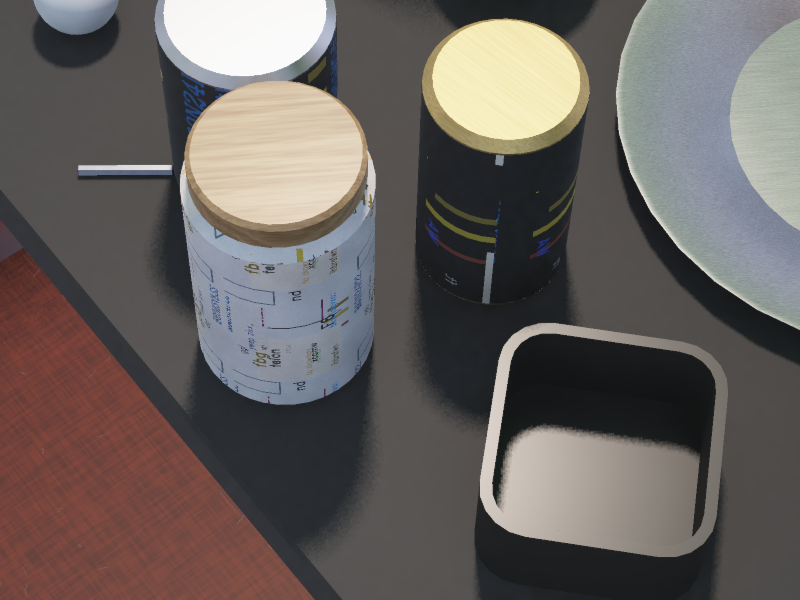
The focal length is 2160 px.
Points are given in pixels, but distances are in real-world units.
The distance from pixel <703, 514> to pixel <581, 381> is 9cm.
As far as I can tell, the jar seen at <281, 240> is 80cm from the camera.
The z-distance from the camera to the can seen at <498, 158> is 84cm.
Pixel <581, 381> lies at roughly 91cm from the camera.
